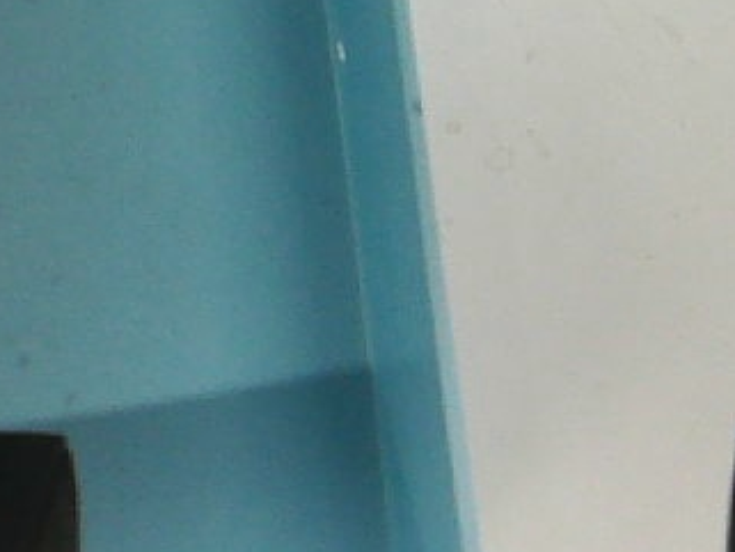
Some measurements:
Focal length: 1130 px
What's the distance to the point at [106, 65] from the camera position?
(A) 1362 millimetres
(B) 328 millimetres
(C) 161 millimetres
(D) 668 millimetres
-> (B)
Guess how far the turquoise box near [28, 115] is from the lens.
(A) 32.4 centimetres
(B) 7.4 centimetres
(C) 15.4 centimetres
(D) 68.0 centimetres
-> (A)
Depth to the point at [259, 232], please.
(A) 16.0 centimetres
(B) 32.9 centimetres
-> (B)
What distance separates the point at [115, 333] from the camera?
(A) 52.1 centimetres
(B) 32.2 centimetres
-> (B)
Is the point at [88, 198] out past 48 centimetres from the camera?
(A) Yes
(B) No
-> (B)
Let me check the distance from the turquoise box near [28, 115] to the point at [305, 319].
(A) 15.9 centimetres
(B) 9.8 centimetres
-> (B)
